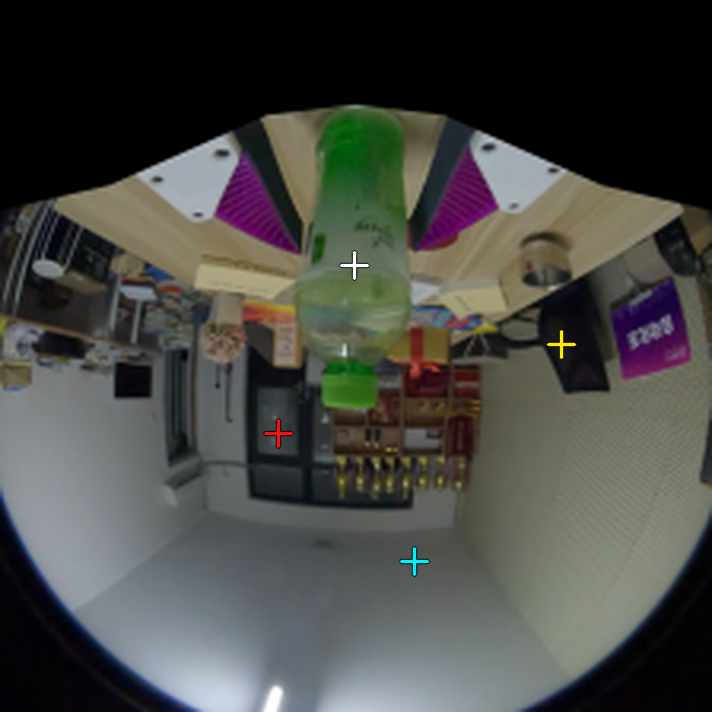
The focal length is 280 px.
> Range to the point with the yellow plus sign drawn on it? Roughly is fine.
4 ft.
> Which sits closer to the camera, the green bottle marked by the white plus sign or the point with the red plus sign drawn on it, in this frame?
The green bottle marked by the white plus sign.
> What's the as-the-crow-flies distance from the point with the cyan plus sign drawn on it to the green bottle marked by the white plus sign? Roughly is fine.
12 ft.
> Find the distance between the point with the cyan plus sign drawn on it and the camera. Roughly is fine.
8 ft.
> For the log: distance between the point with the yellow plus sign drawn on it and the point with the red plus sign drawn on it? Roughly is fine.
11 ft.
